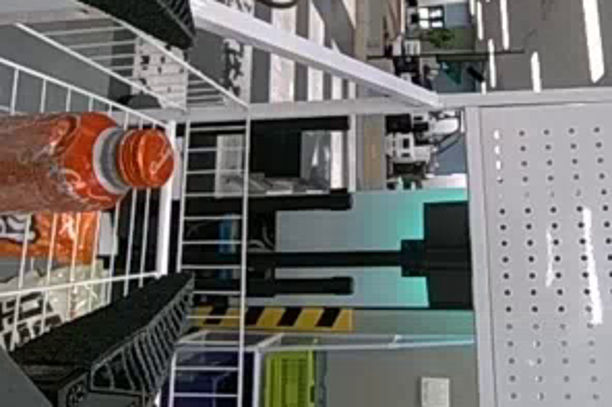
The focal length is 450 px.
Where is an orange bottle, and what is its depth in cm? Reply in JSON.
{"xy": [75, 162], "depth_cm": 26.3}
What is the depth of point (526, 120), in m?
0.465
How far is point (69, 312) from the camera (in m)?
0.502
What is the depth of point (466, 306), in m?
1.339
